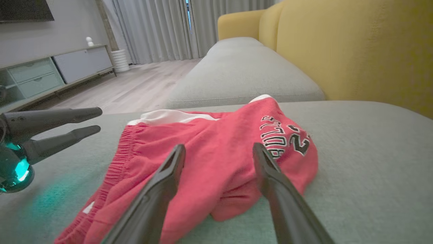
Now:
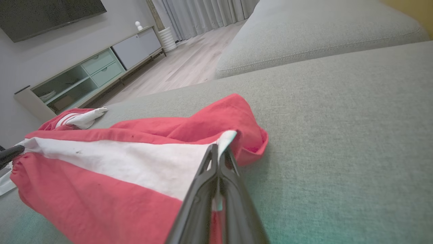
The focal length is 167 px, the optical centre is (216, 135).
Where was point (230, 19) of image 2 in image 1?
[186, 55]
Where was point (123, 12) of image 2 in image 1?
[74, 25]
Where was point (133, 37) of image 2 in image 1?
[81, 51]
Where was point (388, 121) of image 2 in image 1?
hidden
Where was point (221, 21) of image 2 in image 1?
[177, 55]
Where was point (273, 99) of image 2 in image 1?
hidden
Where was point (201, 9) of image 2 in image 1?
[159, 40]
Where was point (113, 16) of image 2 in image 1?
[60, 25]
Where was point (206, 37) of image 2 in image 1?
[162, 66]
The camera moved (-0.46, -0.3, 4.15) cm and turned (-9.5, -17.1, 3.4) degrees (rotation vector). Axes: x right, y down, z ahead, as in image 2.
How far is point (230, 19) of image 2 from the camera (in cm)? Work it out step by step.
Same point in image 1: (186, 55)
Lens distortion: small
Without the rotation = (186, 55) rotated by (9.5, 17.1, -3.4) degrees = (230, 20)
Shift in y = 20 - 19 = 1 px, too small to triangulate
Depth ≈ 311.0 cm
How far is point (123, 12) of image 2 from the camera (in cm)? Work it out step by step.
Same point in image 1: (74, 25)
Lens distortion: too large to triangulate
Depth ≈ 252.3 cm
